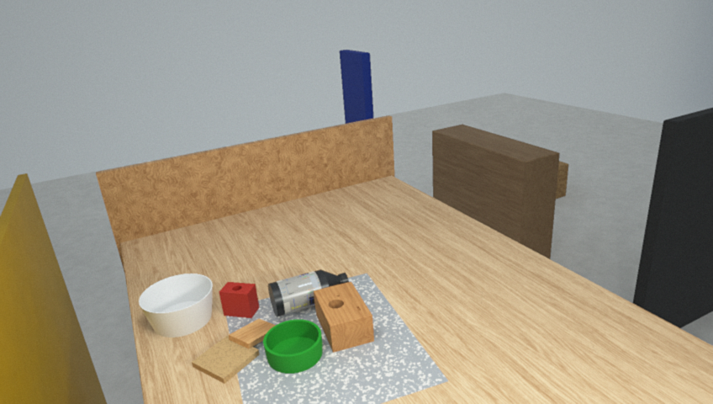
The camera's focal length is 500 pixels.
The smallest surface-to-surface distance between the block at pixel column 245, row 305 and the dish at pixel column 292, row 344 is 10 cm.
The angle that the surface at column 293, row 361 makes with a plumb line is 1°.
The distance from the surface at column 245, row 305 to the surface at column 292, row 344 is 14 cm.
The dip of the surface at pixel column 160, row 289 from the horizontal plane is 79°.
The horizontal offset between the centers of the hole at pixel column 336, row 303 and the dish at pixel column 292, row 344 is 10 cm.
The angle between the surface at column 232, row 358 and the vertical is 90°.
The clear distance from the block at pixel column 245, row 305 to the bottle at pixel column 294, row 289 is 2 cm.
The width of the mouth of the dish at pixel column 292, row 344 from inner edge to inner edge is 9 cm.
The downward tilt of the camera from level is 23°.
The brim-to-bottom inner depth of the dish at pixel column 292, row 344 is 3 cm.
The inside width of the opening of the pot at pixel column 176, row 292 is 13 cm.
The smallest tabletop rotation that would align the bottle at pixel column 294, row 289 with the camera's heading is 69°.
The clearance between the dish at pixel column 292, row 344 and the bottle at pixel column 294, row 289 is 5 cm.
